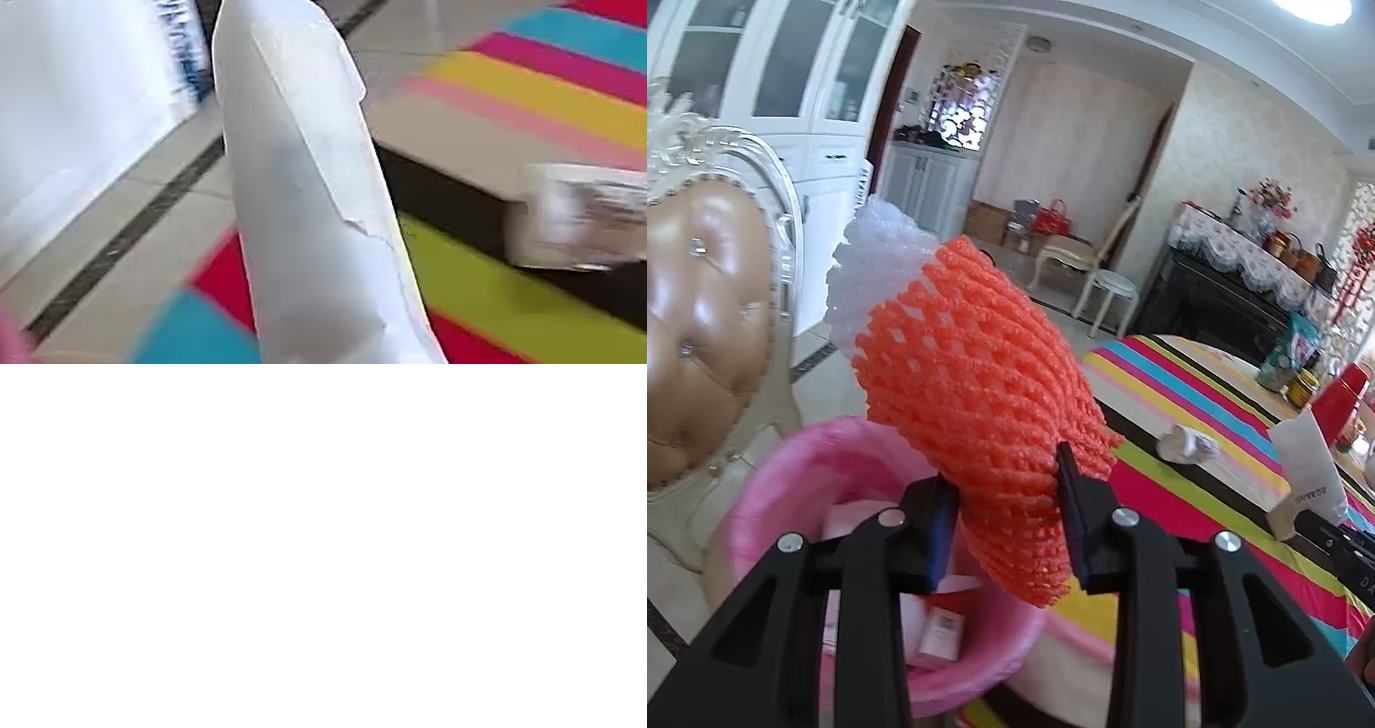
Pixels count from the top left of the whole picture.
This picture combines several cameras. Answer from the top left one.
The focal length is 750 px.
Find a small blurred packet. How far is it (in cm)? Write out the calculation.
Location: (602, 213)
Opposite edges: (597, 268), (601, 166)
Span in pixels = sqrt((601 - 597)^2 + (268 - 166)^2) = 102 px
Real span ≈ 4.7 cm
Depth = focal length * real span / span in pixels = 750 * 4.7 / 102 = 34.6 cm
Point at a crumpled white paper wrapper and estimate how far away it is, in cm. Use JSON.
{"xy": [317, 244], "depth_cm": 11.0}
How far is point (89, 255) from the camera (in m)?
1.716
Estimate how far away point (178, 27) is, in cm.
213.2
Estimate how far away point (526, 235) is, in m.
0.342
